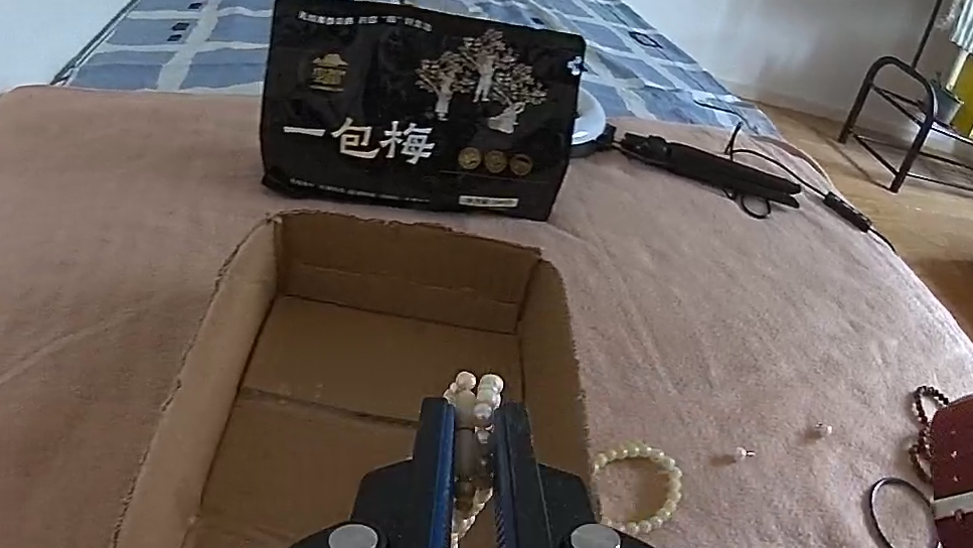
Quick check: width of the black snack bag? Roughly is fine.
Roughly 147 millimeters.
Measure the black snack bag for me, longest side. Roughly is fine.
Roughly 232 millimeters.
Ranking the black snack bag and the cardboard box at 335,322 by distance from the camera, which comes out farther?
The black snack bag.
